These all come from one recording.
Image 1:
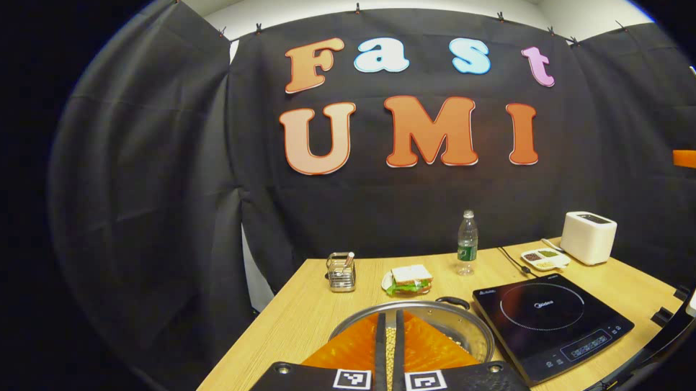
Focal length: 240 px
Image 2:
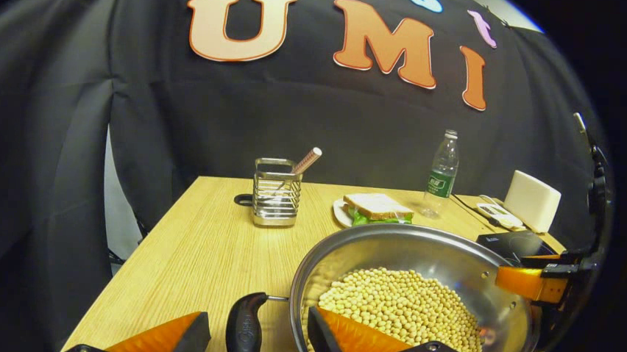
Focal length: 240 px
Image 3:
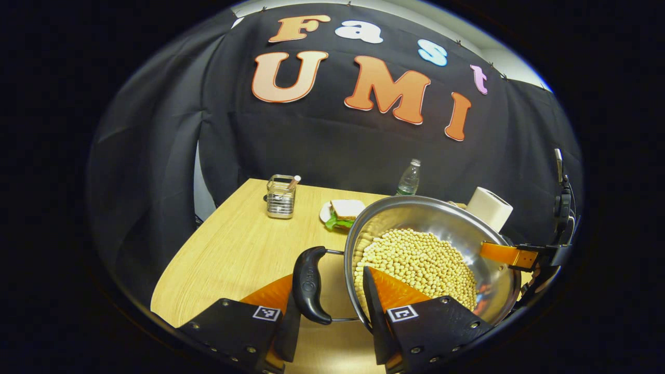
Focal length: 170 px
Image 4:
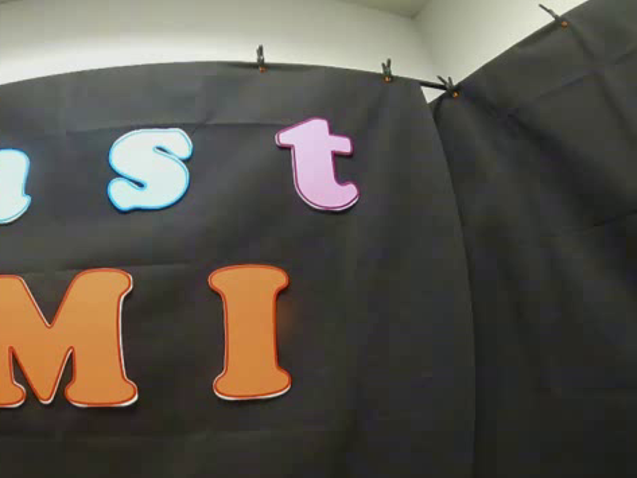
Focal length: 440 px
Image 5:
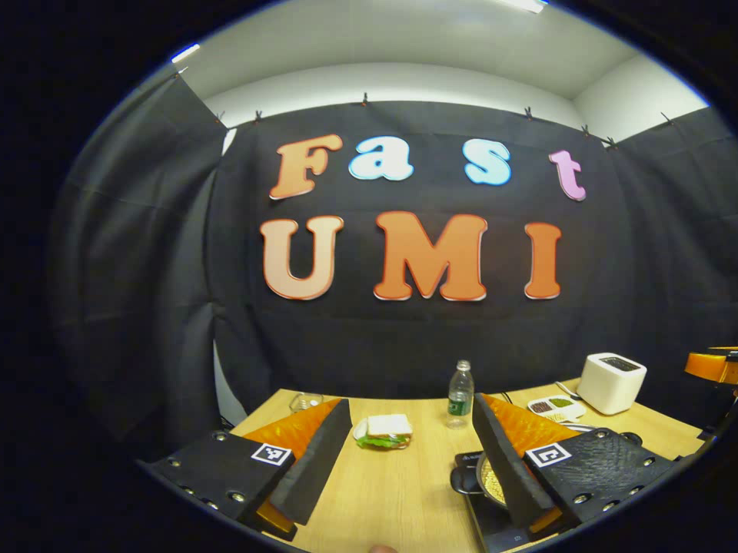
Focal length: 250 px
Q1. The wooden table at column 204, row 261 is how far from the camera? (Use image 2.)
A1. 0.243 m, roughly.

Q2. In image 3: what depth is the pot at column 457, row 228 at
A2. 0.233 m from the camera.

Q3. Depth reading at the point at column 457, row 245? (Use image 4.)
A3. The depth is 1.118 m.

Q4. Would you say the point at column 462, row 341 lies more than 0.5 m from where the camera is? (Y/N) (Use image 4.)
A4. Y

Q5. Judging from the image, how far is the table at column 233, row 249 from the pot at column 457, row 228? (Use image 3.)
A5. Close to 0.444 m.

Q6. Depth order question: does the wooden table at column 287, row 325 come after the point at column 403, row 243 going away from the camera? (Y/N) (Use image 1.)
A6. N

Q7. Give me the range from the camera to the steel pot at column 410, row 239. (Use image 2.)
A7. It's roughly 0.274 m from the lens.

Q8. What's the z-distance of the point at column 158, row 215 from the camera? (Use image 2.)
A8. It's roughly 0.638 m from the lens.

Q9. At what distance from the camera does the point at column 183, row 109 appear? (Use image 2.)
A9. About 0.589 m from the camera.

